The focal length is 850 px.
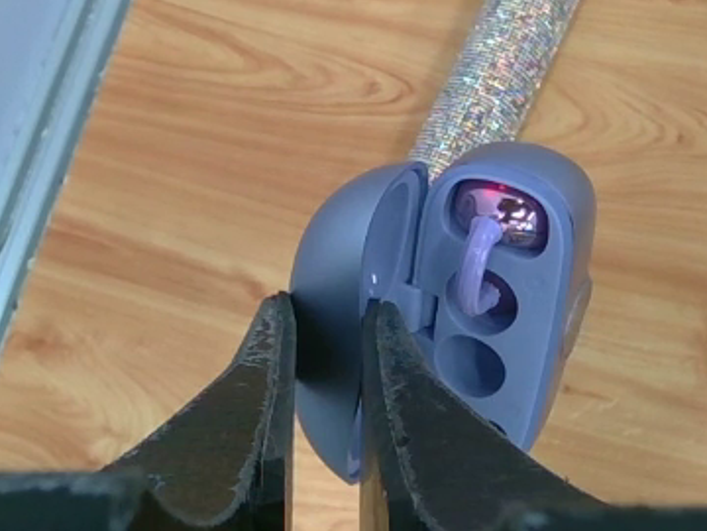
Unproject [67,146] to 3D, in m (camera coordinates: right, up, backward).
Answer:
(-0.150, 0.063, -0.441)

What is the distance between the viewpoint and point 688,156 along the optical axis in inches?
15.54

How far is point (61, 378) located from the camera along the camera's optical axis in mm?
406

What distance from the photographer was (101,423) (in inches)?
15.71

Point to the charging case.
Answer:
[517, 311]

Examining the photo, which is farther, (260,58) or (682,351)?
(260,58)

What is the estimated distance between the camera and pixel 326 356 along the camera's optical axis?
0.446 ft

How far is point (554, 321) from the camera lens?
145 mm

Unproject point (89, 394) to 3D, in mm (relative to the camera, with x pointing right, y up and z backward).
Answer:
(-125, -60, -403)

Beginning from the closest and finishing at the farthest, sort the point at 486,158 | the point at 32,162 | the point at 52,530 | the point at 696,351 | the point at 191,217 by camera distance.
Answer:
the point at 52,530 < the point at 486,158 < the point at 696,351 < the point at 191,217 < the point at 32,162

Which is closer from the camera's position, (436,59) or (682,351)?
(682,351)

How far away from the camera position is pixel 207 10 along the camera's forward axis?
440 millimetres

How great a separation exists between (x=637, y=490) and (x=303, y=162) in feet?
0.694

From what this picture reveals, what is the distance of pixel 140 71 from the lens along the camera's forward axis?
1.434 feet

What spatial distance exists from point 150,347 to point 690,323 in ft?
0.810

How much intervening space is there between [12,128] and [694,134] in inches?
13.76

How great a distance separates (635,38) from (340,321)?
0.330m

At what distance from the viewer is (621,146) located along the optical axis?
0.399 metres
